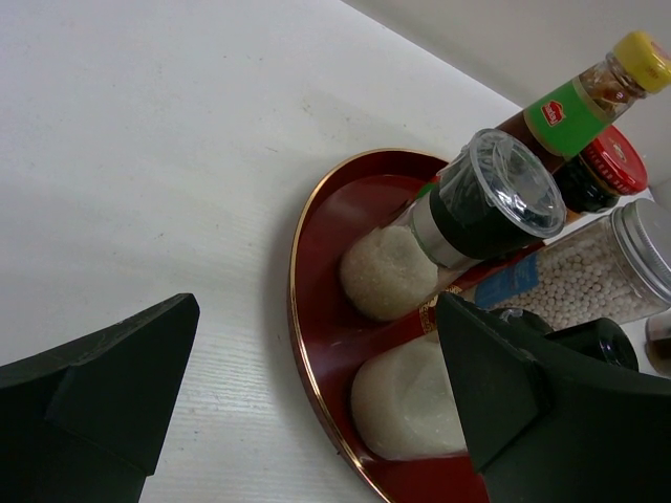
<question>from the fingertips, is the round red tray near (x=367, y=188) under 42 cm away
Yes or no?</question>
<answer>Yes</answer>
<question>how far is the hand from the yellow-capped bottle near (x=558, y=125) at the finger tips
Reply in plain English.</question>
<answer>Looks like 18.5 cm.</answer>
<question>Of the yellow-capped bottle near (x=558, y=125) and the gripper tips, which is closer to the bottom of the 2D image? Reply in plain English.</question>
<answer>The gripper tips are closer to the bottom edge than the yellow-capped bottle near (x=558, y=125).</answer>
